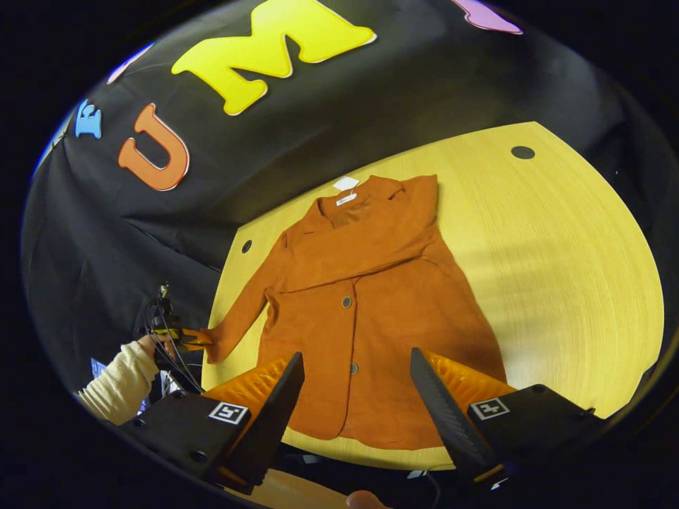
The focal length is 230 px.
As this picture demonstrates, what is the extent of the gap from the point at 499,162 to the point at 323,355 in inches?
21.70

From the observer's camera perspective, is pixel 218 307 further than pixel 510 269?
Yes

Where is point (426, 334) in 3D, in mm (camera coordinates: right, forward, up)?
(117, 276, -123)

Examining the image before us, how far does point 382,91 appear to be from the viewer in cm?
34.8

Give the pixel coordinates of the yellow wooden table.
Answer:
(559, 283)

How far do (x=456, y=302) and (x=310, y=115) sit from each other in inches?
19.40

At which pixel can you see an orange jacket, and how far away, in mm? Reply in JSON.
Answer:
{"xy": [368, 311], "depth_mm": 348}

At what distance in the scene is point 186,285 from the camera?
83.9 centimetres

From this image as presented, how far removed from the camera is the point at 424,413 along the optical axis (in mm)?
210

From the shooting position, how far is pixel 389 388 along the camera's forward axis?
0.260 meters

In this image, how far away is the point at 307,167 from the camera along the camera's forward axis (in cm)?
57.2

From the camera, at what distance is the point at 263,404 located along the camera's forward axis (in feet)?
0.250

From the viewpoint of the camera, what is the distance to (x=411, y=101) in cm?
37.0

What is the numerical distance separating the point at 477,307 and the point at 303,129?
519 mm

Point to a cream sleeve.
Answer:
(114, 378)

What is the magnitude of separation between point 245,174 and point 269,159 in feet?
0.317

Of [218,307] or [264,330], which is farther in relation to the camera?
[218,307]

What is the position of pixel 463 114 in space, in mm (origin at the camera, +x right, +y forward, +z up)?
(290, 389, 390)

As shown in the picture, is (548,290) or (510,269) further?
(510,269)

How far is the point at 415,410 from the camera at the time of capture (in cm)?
22.0
